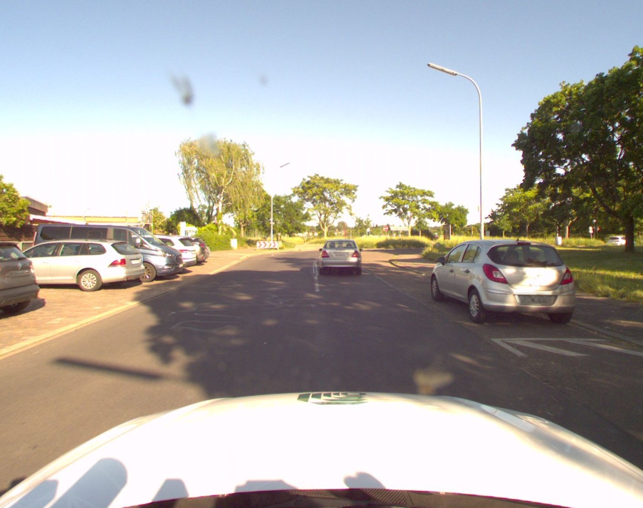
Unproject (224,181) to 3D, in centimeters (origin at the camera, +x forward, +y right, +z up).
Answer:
(4123, -962, 705)

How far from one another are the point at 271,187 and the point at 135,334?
38.2 meters

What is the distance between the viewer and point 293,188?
244 feet

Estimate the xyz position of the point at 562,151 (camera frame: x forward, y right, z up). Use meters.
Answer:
(35.57, 20.72, 8.76)

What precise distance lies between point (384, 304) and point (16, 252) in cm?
759

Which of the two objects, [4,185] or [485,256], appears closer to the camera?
[485,256]

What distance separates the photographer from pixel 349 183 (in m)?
75.0

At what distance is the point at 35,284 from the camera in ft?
28.4

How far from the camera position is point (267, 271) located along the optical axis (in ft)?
60.8

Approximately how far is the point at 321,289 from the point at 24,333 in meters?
6.92

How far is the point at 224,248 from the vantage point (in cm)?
4118

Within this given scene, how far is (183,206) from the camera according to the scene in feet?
178

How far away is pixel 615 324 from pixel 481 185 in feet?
39.6

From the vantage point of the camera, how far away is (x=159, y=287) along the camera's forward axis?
13377 mm

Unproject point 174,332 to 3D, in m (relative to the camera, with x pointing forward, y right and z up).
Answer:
(6.93, -2.39, -1.25)

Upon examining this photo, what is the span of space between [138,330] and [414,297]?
635cm

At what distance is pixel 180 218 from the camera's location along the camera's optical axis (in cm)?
5356

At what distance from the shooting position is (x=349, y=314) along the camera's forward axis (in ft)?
27.2

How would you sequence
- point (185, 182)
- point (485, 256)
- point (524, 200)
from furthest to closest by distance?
1. point (524, 200)
2. point (185, 182)
3. point (485, 256)

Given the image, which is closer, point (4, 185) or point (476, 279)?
point (476, 279)

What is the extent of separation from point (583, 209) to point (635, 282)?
21.3 m

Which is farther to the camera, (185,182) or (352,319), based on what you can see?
(185,182)

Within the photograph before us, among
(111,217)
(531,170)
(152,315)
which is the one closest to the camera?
(152,315)
